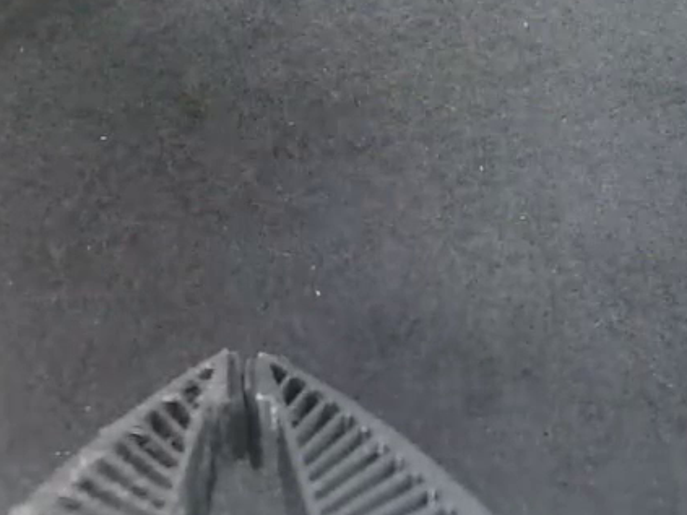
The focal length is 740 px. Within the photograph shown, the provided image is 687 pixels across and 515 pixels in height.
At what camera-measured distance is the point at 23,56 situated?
0.619 ft

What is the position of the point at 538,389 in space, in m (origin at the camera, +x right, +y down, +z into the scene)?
(0.043, 0.029, 0.167)

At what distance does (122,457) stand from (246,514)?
0.063 metres

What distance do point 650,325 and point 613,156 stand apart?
0.138ft

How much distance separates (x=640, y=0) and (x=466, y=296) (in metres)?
0.093

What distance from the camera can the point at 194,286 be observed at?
0.563 ft

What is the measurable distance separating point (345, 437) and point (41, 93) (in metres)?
0.129

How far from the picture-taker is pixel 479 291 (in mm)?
174

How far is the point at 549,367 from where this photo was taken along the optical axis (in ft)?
0.554

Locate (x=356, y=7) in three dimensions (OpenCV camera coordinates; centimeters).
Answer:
(0.3, -6.5, 19.6)

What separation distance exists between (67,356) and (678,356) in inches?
5.44

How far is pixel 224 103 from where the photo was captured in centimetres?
18.6

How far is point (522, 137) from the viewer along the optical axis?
0.610 ft

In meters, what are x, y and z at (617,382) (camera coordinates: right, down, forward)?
(0.061, 0.028, 0.168)

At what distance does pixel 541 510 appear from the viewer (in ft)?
0.522

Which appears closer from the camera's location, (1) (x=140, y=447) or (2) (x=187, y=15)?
(1) (x=140, y=447)

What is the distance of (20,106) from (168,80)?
0.038 m

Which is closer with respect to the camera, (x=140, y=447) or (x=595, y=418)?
(x=140, y=447)

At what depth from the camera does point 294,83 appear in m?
0.189

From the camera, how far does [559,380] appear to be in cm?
16.8
